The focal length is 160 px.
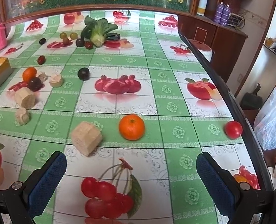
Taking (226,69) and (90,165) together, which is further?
(226,69)

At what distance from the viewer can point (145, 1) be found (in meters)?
1.073

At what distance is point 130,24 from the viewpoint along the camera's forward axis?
1.717 feet

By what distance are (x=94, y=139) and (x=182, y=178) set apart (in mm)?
120

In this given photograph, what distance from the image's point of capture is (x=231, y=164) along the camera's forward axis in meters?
0.195

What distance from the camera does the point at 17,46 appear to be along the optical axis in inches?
15.61

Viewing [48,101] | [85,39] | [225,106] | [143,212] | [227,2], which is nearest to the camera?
[143,212]

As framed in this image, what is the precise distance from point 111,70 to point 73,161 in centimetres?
21.2

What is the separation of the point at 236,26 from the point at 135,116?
1.560 metres

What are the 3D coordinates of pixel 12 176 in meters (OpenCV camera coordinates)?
(-0.163, 0.088, 0.140)

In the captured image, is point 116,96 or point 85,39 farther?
point 85,39

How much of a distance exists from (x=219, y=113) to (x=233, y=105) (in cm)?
5.4

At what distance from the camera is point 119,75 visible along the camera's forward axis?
0.312m

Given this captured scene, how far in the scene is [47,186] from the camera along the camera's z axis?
0.236 ft

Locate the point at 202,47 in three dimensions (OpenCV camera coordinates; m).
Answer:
(0.527, -0.522, 1.105)

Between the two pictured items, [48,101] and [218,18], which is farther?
[218,18]

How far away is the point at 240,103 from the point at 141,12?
3.866ft

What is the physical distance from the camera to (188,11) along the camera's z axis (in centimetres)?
114.2

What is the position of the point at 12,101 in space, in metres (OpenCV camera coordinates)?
(-0.242, -0.019, 0.227)

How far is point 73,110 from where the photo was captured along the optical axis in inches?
9.24

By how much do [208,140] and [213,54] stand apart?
135.0 centimetres

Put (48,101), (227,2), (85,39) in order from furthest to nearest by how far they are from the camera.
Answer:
(227,2), (85,39), (48,101)

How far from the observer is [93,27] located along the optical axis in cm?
38.7
